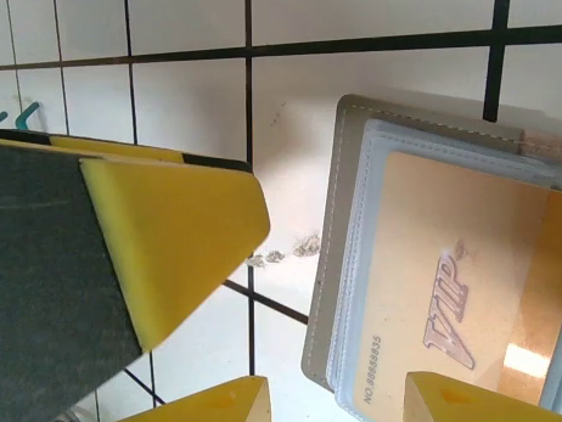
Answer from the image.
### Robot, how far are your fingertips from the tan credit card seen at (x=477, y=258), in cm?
around 5.2 centimeters

